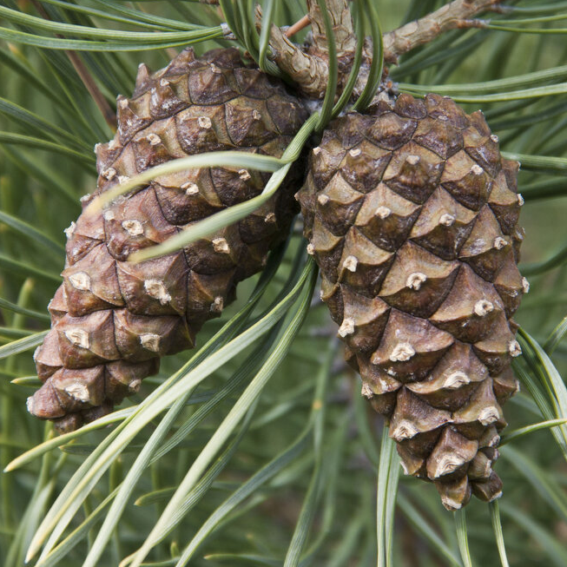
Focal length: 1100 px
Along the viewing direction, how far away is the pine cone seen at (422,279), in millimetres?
The camera is 132 mm from the pine cone seen at (422,279).

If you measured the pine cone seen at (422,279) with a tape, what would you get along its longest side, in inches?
It's about 2.0 in long.

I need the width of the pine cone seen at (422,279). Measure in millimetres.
I'd estimate 24 mm.

